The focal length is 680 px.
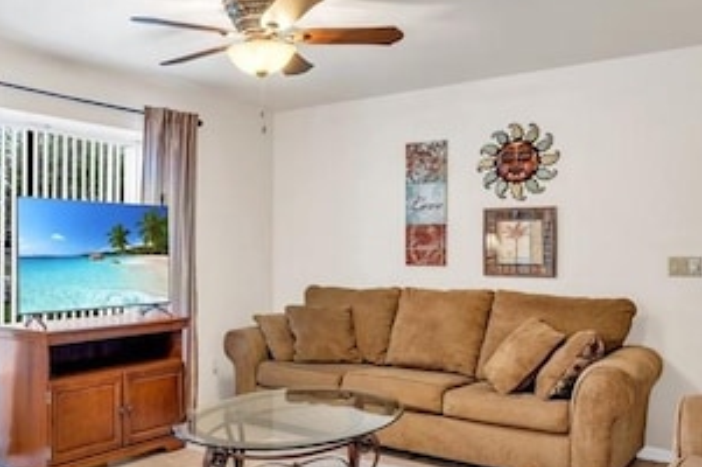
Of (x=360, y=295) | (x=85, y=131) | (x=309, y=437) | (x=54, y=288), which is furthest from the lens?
(x=360, y=295)

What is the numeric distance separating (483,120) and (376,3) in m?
1.85

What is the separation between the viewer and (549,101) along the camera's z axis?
477cm

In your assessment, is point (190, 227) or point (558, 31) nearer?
point (558, 31)

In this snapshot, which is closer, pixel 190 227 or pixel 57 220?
pixel 57 220

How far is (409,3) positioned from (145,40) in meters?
1.43

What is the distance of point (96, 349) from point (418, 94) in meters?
2.92

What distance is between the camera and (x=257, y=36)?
2.92 meters

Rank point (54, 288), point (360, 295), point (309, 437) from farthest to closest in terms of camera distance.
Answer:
point (360, 295), point (54, 288), point (309, 437)

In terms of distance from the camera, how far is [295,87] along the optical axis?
4.95 metres

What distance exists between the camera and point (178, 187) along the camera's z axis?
15.1ft

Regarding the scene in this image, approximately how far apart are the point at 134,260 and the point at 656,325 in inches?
123

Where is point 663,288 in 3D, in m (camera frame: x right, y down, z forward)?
(1.77, 0.33, 4.44)

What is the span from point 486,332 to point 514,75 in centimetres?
171

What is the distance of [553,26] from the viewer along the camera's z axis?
3.85 m

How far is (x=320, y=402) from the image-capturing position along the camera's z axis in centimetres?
341

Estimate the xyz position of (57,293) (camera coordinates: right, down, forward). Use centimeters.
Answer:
(-163, 33, 354)

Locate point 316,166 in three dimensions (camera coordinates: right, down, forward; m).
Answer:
(-0.32, -0.54, 5.63)

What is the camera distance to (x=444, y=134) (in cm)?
510

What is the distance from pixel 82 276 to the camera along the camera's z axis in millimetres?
3688

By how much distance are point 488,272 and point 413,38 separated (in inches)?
69.9

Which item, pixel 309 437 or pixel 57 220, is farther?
pixel 57 220

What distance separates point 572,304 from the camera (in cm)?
442
